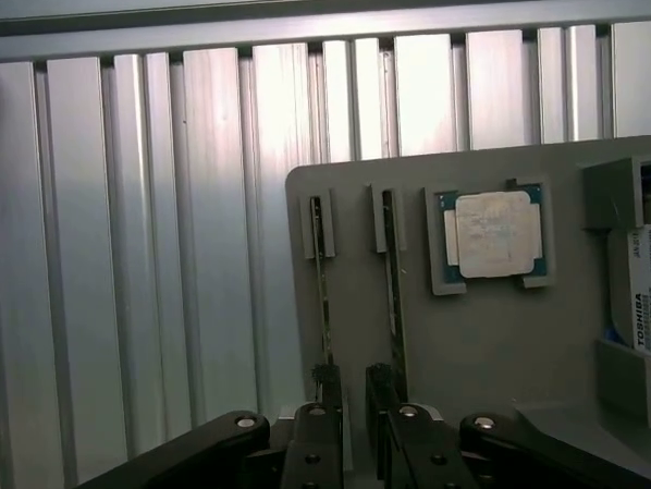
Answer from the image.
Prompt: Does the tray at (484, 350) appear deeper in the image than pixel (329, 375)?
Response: yes

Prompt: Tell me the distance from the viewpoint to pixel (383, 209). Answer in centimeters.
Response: 21.3

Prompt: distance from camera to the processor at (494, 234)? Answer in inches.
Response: 8.6

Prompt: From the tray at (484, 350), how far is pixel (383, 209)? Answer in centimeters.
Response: 9.7

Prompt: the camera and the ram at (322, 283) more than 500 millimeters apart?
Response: no

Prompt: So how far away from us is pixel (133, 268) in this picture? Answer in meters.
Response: 0.246

